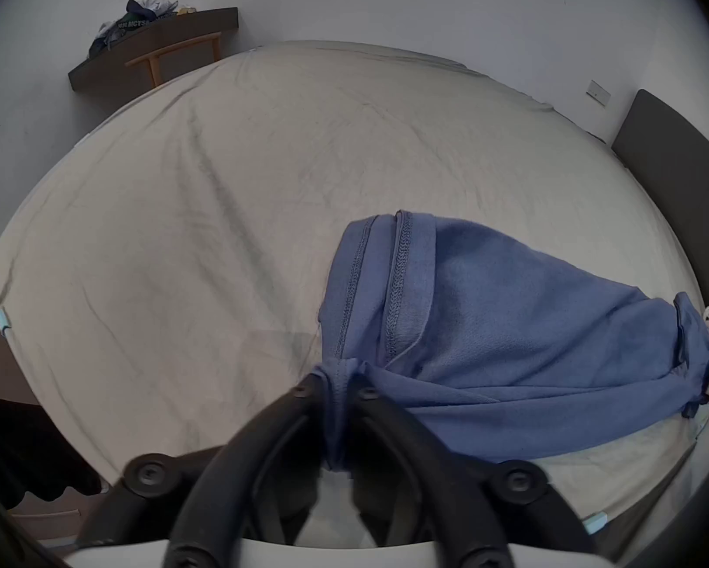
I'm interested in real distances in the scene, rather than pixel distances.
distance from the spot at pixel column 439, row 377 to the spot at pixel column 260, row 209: 17.1 cm
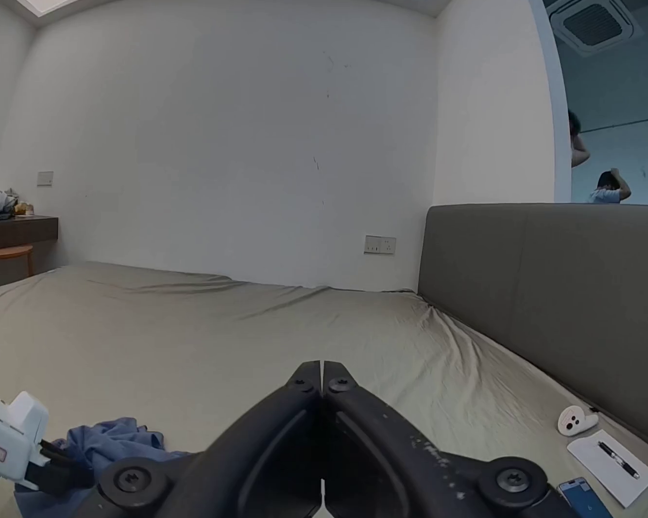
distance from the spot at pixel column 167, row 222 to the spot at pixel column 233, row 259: 42.3 cm
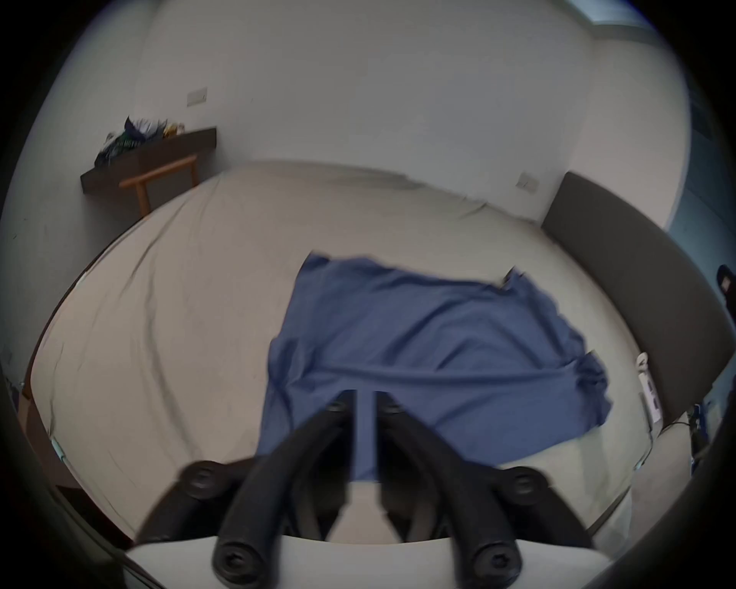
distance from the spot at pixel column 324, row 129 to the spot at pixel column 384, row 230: 87.9 cm
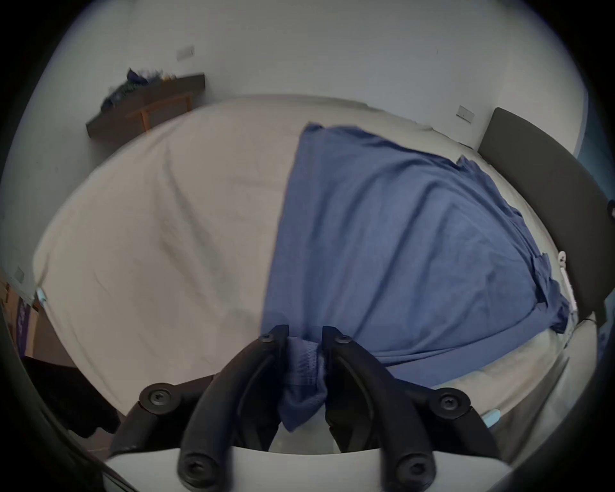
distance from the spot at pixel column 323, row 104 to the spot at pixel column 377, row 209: 86.7 cm
